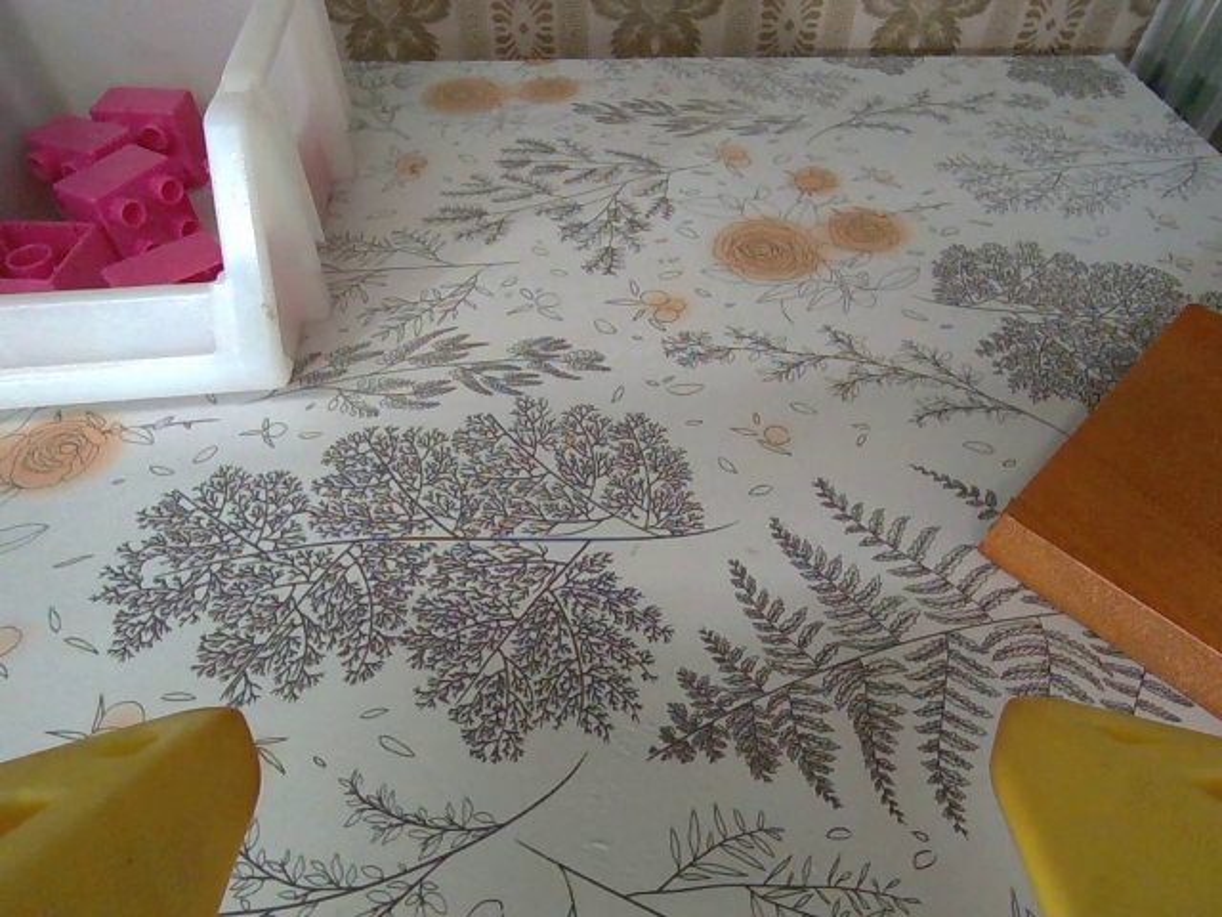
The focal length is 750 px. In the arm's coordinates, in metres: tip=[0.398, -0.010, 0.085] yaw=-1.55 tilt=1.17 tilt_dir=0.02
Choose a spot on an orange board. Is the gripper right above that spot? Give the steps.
Orange board: pixel (1114, 533)
Where the gripper would land: (625, 879)
Offset right in the image ~ 0.118 m
Offset up in the image ~ 0.068 m
Image right, in the arm's axes = (cos(yaw), sin(yaw)) = (cos(-1.55), sin(-1.55)) = (0.021, -1.000)
Image up, in the arm's axes = (-sin(yaw), cos(yaw)) = (1.000, 0.021)
Move = offset right * image right + offset up * image up = 0.118 * (0.021, -1.000) + 0.068 * (1.000, 0.021) = (0.070, -0.117) m
Target = tip + move = (0.398, -0.010) + (0.070, -0.117) = (0.468, -0.127) m
Distance to move = sqrt(0.070**2 + (-0.117)**2) = 0.136 m
Lined up (within 0.02 m)? 0.136 >= 0.02, so no
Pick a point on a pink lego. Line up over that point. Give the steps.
Pink lego: pixel (128, 191)
Where the gripper would land: (625, 879)
Offset right in the image ~ -0.166 m
Offset up in the image ~ 0.201 m
Image right, in the arm's axes = (cos(yaw), sin(yaw)) = (cos(-1.55), sin(-1.55)) = (0.021, -1.000)
Image up, in the arm's axes = (-sin(yaw), cos(yaw)) = (1.000, 0.021)
Move = offset right * image right + offset up * image up = -0.166 * (0.021, -1.000) + 0.201 * (1.000, 0.021) = (0.198, 0.170) m
Target = tip + move = (0.398, -0.010) + (0.198, 0.170) = (0.596, 0.160) m
Distance to move = sqrt(0.198**2 + 0.170**2) = 0.261 m
Already lined up (within 0.02 m)? 0.261 >= 0.02, so no
